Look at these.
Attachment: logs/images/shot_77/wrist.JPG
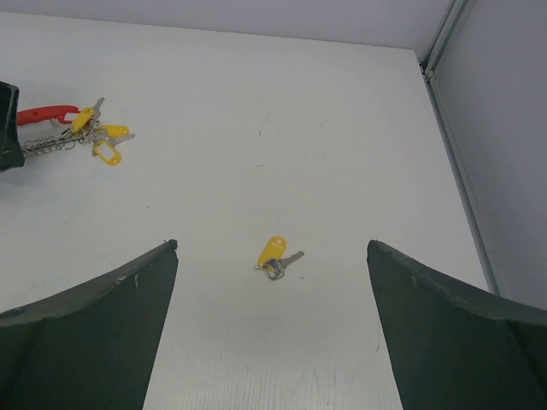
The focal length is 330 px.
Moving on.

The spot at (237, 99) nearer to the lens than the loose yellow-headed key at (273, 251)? no
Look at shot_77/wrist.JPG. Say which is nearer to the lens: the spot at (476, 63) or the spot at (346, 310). spot at (346, 310)
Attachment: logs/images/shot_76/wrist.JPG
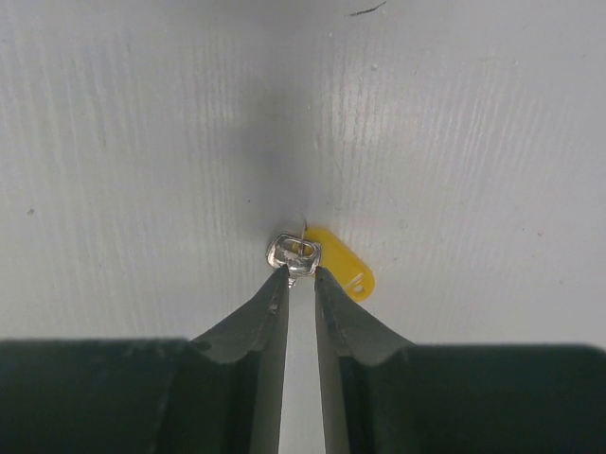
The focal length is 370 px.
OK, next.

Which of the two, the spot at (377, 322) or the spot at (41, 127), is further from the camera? spot at (41, 127)
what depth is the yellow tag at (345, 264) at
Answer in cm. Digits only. 18.0
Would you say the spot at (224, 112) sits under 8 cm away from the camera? no
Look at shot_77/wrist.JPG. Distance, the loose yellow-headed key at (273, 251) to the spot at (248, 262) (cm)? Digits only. 3.3
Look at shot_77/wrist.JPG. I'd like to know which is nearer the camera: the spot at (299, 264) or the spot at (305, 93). spot at (299, 264)
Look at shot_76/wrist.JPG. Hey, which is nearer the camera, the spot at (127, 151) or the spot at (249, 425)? spot at (249, 425)
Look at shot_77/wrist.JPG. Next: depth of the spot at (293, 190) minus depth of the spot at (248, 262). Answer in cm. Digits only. 6.4
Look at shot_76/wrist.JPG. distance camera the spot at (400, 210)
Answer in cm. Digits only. 17.5
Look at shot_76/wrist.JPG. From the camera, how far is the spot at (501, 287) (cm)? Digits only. 19.6
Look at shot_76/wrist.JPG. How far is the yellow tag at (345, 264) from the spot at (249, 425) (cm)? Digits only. 12.3
